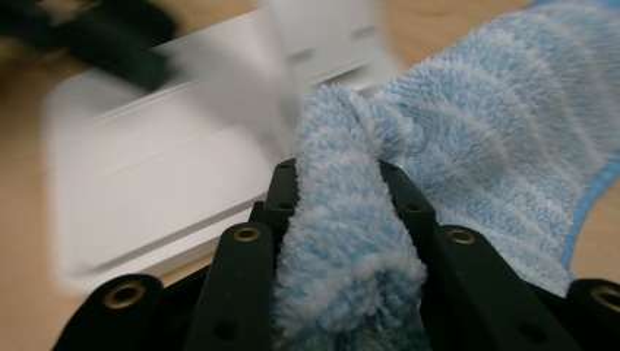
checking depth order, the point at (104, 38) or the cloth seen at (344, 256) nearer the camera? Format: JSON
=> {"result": "cloth seen at (344, 256)"}
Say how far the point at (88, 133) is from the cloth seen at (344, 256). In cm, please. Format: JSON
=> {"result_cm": 16.7}
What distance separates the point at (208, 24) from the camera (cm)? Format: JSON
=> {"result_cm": 20.1}
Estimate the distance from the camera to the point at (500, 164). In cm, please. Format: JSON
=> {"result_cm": 11.3}
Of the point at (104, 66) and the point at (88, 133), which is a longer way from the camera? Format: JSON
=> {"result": "point at (88, 133)"}
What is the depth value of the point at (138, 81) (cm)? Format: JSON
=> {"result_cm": 15.2}
